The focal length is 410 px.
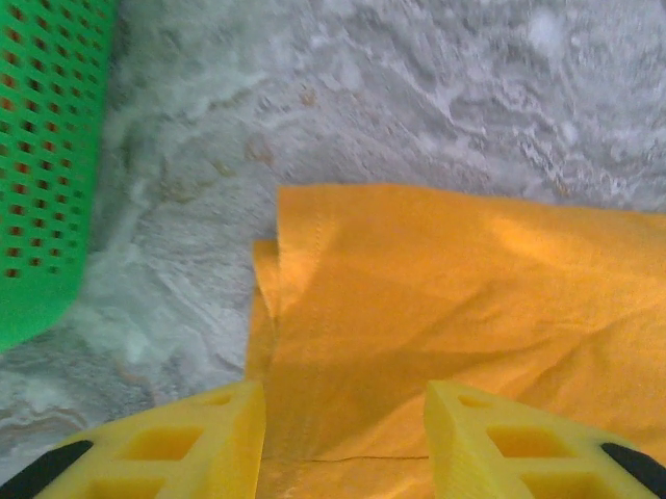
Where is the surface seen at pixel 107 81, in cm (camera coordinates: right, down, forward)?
(-11.3, -8.3, 19.9)

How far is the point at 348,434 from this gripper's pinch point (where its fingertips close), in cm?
7.9

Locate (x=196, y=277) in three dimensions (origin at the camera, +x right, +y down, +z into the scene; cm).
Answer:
(-6.7, 1.3, 19.1)

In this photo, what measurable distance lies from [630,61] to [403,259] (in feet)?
0.440

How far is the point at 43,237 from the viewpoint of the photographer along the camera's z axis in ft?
0.507

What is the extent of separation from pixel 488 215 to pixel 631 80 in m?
0.092

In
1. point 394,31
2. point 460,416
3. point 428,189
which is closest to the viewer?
point 460,416

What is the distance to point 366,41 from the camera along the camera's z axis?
18.9 centimetres

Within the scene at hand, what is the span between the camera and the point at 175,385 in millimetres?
190

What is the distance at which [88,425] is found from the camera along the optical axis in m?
0.193

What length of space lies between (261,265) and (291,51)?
0.336 ft

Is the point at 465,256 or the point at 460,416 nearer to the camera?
the point at 460,416

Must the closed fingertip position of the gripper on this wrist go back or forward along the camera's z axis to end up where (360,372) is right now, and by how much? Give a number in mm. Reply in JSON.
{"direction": "forward", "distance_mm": 76}

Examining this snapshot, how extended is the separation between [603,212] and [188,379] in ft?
0.648

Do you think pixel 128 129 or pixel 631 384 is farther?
pixel 128 129

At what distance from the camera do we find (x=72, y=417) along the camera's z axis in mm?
194

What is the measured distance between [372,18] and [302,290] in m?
0.130

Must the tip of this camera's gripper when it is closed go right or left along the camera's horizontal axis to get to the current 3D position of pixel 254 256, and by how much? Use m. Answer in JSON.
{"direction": "left", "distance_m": 0.037}

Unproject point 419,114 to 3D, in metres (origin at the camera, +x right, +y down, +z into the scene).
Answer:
(0.037, -0.062, 0.185)

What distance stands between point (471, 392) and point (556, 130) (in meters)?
0.145

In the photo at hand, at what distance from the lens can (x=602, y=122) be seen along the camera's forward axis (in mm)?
178

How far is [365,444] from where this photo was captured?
6.33 inches

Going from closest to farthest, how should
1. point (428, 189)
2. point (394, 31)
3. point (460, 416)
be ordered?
point (460, 416) < point (428, 189) < point (394, 31)

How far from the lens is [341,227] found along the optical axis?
0.164m

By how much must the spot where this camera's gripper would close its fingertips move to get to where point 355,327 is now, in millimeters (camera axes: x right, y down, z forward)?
(6, -2, 81)

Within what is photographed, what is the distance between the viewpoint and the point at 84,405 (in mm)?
194

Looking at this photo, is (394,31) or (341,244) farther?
(394,31)
